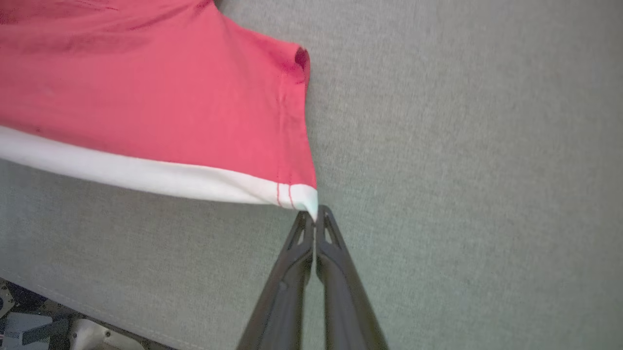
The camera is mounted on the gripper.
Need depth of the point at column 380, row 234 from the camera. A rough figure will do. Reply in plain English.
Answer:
About 187 mm from the camera.
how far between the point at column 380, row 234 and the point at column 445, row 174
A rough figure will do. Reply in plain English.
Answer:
Best guess: 72 mm.
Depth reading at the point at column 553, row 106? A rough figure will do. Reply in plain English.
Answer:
I'd estimate 209 mm.
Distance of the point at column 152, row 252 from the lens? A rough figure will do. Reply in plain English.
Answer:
It's 196 mm away.
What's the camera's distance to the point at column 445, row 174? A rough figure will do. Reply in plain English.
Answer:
About 193 mm from the camera.
